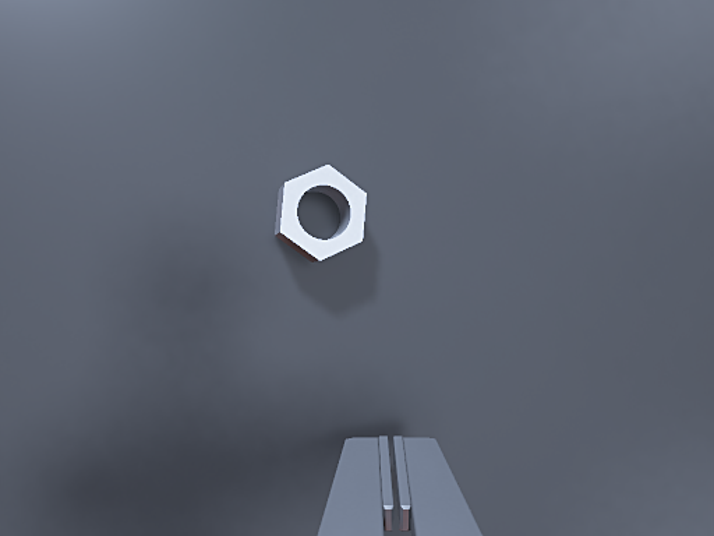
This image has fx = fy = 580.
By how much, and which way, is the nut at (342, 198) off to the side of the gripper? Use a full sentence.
The off-center distance of the nut at (342, 198) from the gripper centerline is 0.010 metres to the left.

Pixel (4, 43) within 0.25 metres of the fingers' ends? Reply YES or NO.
YES.

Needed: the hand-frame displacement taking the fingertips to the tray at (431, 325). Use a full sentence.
The hand-frame displacement from the fingertips to the tray at (431, 325) is 0.009 metres to the right, 0.020 metres up and 0.015 metres forward.

